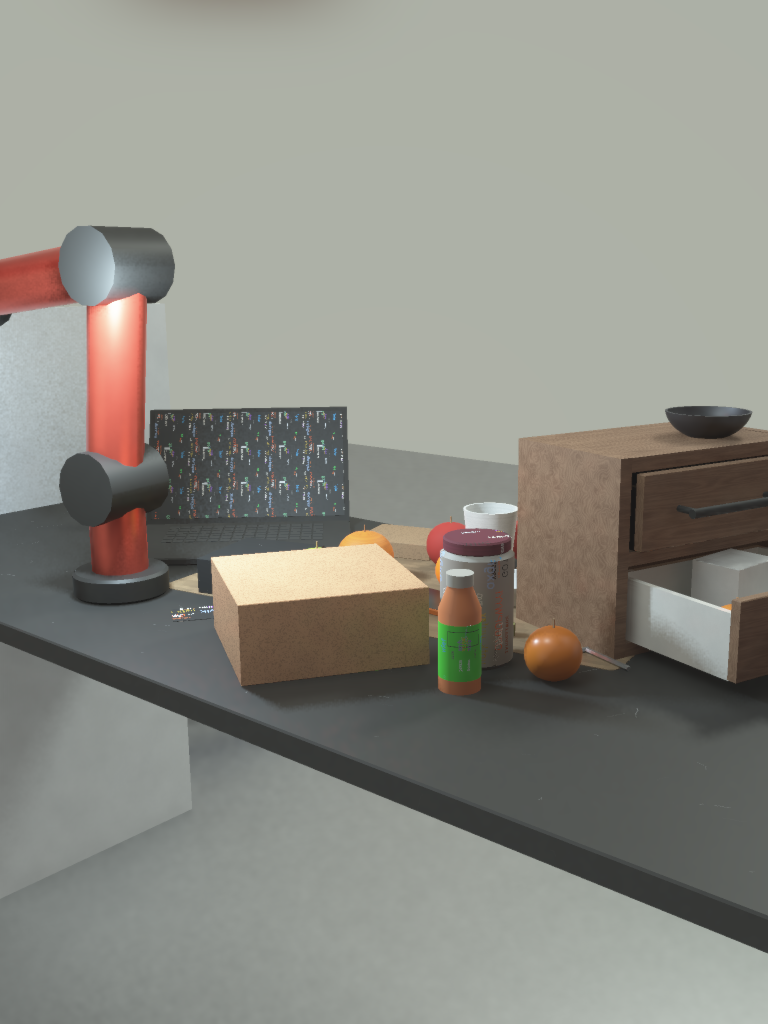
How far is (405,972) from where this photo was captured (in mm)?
1925

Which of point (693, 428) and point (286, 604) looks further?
point (693, 428)

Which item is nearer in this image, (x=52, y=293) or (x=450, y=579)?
(x=450, y=579)

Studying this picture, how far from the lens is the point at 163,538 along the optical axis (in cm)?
179.4

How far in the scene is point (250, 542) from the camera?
160.7 centimetres

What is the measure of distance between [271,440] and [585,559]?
0.83 m

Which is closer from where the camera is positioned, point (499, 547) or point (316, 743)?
point (316, 743)

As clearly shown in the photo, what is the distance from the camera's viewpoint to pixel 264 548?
1.57 metres

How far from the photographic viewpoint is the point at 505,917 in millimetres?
2085

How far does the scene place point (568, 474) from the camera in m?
1.28

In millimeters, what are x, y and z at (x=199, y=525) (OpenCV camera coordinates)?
(-321, 23, 1888)

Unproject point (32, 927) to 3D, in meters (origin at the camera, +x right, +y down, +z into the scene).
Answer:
(-0.671, 0.793, 2.071)

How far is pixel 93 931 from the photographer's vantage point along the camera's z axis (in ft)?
6.75

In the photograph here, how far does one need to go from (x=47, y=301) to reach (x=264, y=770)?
154.5cm

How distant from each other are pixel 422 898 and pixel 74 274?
1396 mm

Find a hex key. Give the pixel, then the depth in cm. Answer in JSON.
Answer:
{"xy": [606, 658], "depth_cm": 124.1}

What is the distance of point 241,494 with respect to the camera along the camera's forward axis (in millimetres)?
1921

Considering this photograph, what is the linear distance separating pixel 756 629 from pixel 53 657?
0.82 meters

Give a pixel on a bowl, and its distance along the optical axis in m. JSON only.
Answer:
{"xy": [708, 423], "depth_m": 1.306}
